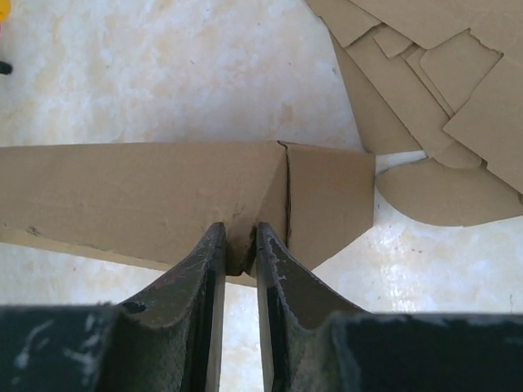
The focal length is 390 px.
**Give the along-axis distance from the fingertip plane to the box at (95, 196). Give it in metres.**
~0.039 metres

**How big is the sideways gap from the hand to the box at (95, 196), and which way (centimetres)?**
left by 7.5 centimetres

